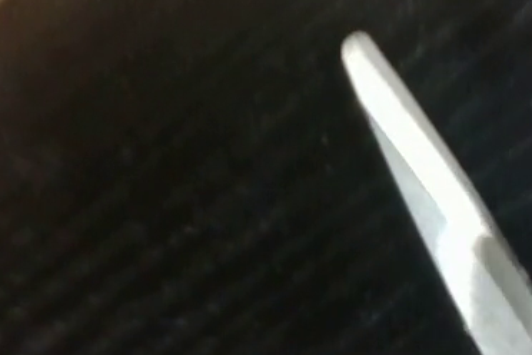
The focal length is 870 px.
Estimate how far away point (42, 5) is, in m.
0.12
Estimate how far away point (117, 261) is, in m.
0.13
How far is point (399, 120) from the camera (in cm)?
12.8
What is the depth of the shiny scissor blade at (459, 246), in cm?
13.7
